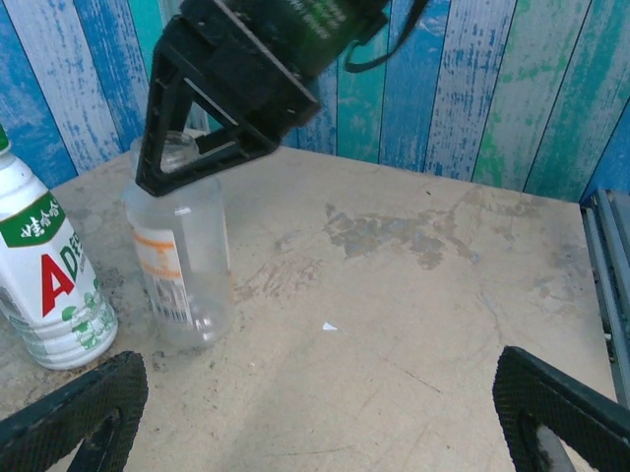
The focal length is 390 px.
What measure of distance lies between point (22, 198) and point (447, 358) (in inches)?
13.24

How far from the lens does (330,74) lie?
0.641 metres

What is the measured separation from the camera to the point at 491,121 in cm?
57.6

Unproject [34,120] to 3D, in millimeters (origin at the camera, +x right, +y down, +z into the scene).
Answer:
(-396, -163, 534)

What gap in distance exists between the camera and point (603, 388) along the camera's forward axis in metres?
0.305

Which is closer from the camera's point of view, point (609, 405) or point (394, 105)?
point (609, 405)

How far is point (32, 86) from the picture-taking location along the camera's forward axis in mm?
522

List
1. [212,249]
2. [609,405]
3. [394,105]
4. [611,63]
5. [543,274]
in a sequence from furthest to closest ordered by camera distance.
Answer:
1. [394,105]
2. [611,63]
3. [543,274]
4. [212,249]
5. [609,405]

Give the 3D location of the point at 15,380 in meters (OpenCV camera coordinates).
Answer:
(-0.245, 0.117, 0.309)

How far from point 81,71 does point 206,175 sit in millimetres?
532

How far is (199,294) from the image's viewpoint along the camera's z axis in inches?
10.51

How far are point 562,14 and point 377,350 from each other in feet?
1.557

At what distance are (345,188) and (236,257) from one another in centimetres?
20.7

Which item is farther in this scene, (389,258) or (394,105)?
(394,105)

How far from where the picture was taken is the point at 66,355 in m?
0.302

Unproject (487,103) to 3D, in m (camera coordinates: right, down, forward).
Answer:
(0.253, -0.196, 0.564)

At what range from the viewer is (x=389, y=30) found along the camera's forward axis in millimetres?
564

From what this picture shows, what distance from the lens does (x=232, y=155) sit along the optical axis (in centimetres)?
18.5

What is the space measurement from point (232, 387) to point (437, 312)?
200 mm

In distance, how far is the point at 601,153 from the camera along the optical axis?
540mm

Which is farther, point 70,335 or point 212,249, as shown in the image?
point 70,335

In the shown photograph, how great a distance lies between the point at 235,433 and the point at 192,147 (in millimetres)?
202

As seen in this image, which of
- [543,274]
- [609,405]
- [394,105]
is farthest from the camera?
[394,105]
